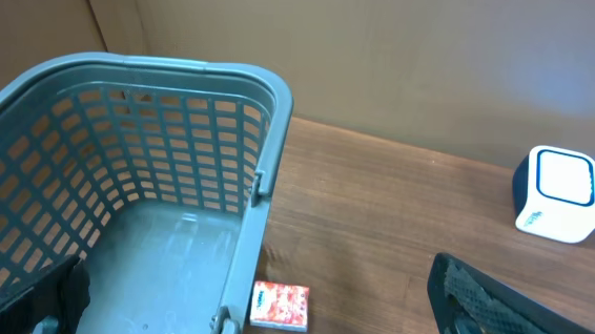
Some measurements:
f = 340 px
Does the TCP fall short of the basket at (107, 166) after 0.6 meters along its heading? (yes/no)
No.
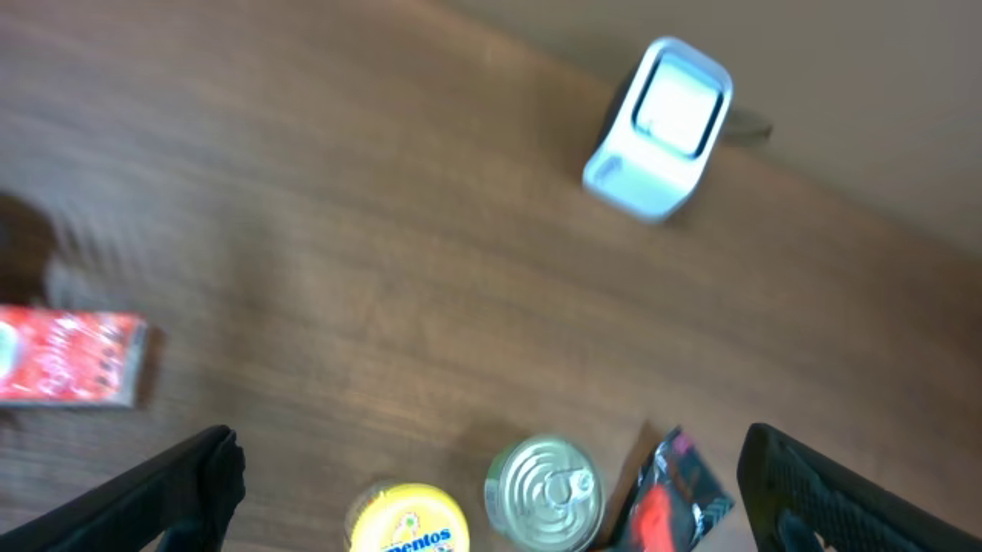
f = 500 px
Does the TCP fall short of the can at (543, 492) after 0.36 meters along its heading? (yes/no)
No.
